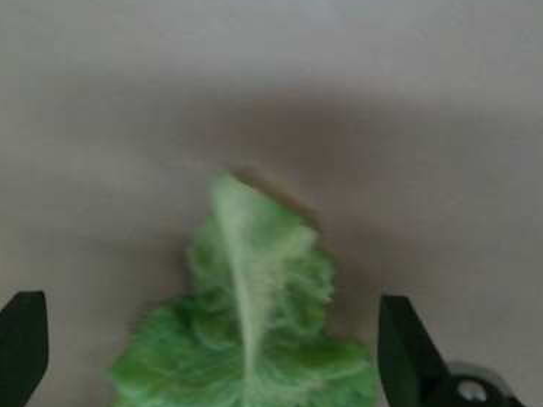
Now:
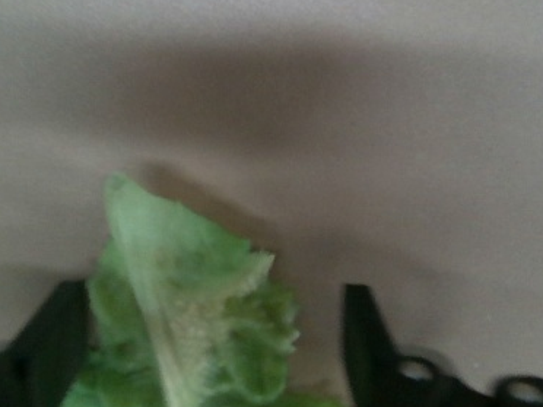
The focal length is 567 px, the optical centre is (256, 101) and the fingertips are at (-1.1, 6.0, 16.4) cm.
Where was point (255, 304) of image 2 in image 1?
[304, 264]
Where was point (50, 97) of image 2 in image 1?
[169, 119]
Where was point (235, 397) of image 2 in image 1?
[288, 331]
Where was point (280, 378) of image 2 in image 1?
[320, 319]
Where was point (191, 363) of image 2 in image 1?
[260, 302]
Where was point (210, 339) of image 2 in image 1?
[273, 286]
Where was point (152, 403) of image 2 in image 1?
[230, 333]
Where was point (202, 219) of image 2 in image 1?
[272, 202]
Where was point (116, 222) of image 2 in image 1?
[216, 200]
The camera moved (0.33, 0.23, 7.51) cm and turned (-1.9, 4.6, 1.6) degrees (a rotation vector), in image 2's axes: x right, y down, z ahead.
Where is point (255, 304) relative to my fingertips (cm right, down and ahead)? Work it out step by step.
In image 1: (304, 264)
Lens distortion: small
Corrected for the turn = (304, 264) rotated by (1.9, -4.6, -1.6) degrees = (262, 242)
Disparity in y = 242 - 304 = -62 px
Pixels from centre = 242 - 101 = 141 px
Depth = (focal length · move down - pixels from centre · move ahead) / disparity = (567 · 0.23 - 141 · 7.51) / (-62) = (130.41 - 1058.91) / (-62) = -928.5 / (-62) = 15.0 cm
Right of the camera = (x - centre x) · depth / focal length = (255 - 256) · 15.0 / 567 = 0.0 cm
Down from the camera = (y - centre y) · depth / focal length = (304 - 101) · 15.0 / 567 = 5.4 cm
From the fingertips = (right, down, depth) - fingertips = (0.0, 5.4, 15.0) - (-1.1, 6.0, 16.4) = (1.1, -0.6, -1.4) cm
Would closing now pinch that exact spot? yes
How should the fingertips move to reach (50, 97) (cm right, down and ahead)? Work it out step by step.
In image 1: (169, 119)
Lens distortion: small
Corrected for the turn = (169, 119) rotated by (1.9, -4.6, -1.6) degrees = (122, 103)
Disparity in x = 122 - 50 = 72 px
Pixels from centre = 122 - 256 = -134 px
Depth = (focal length · move right - pixels from centre · move ahead) / disparity = (567 · 0.33 - (-134) · 7.51) / 72 = (187.11 - (-1006.34)) / 72 = 1193.45 / 72 = 16.6 cm
Right of the camera = (x - centre x) · depth / focal length = (50 - 256) · 16.6 / 567 = -6.0 cm
Down from the camera = (y - centre y) · depth / focal length = (97 - 101) · 16.6 / 567 = -0.1 cm
From the fingertips = (right, down, depth) - fingertips = (-6.0, -0.1, 16.6) - (-1.1, 6.0, 16.4) = (-4.9, -6.1, 0.2) cm
Would closing now pinch that exact spot? no
